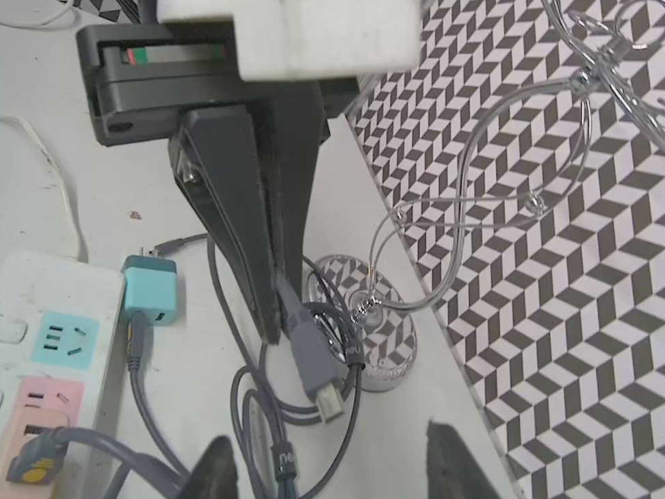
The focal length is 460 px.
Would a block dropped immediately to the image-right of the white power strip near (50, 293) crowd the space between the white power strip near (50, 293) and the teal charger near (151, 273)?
yes

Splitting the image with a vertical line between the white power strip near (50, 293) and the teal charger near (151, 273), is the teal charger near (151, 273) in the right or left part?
right

